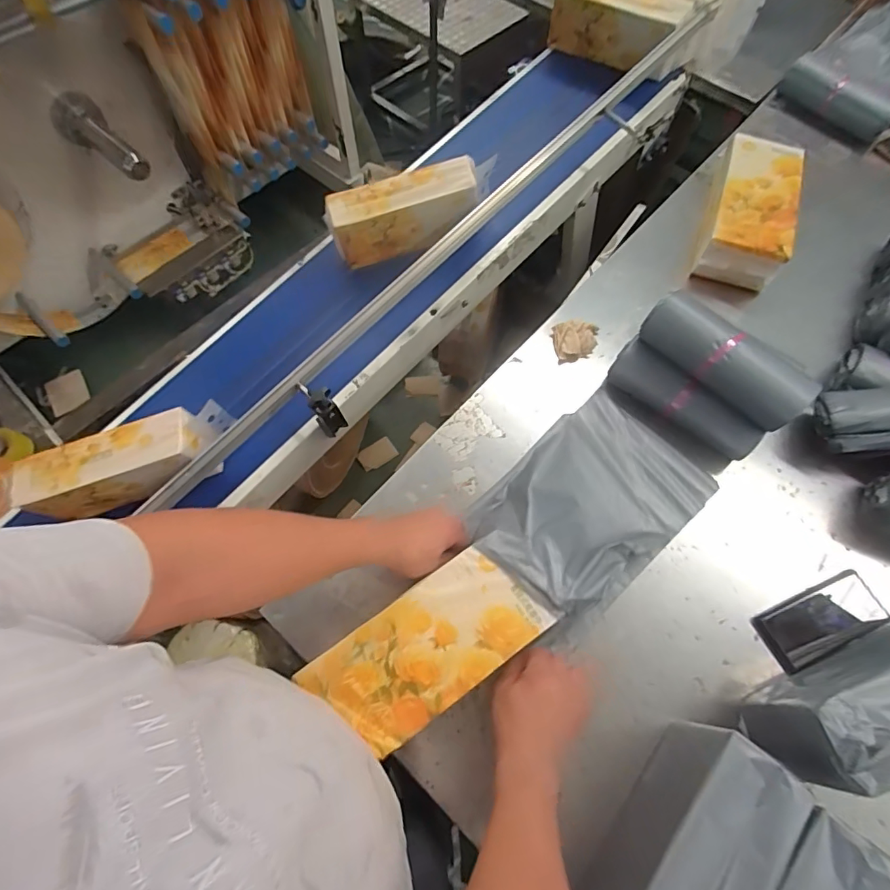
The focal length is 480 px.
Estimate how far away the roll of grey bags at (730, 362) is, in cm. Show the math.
Opposite edges: (655, 305), (803, 413)
Actual size ≈ 26.3 cm
Size in pixels = √((803 - 655)² + (413 - 305)²) = 183 px
Distance = focal length × actual size / size in pixels = 480 × 26.3 / 183 = 69.0 cm
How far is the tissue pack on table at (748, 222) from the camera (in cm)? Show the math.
Opposite edges: (772, 141), (733, 287)
Actual size ≈ 28.5 cm
Size in pixels = √((772 - 733)² + (287 - 141)²) = 151 px
Distance = focal length × actual size / size in pixels = 480 × 28.5 / 151 = 90.6 cm
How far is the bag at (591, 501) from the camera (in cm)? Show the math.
Opposite edges: (710, 474), (544, 644)
Actual size ≈ 33.1 cm
Size in pixels = √((710 - 544)² + (644 - 474)²) = 238 px
Distance = focal length × actual size / size in pixels = 480 × 33.1 / 238 = 66.8 cm
